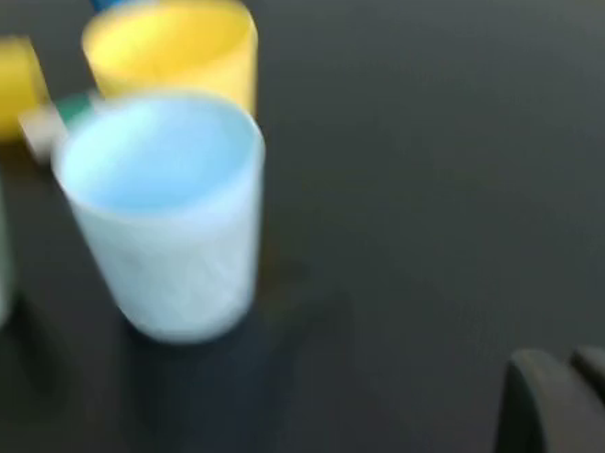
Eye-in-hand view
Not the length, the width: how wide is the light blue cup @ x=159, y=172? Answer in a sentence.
The estimated width of the light blue cup @ x=159, y=172 is 0.065 m.
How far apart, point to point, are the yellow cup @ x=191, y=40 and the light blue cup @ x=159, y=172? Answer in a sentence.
distance from the yellow cup @ x=191, y=40 to the light blue cup @ x=159, y=172 is roughly 0.083 m
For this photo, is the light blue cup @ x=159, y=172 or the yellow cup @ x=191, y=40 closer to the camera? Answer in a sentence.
The nearer to the camera, of the light blue cup @ x=159, y=172 and the yellow cup @ x=191, y=40, is the light blue cup.
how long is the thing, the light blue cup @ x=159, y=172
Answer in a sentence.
The object referred to as the light blue cup @ x=159, y=172 is roughly 0.096 m long.
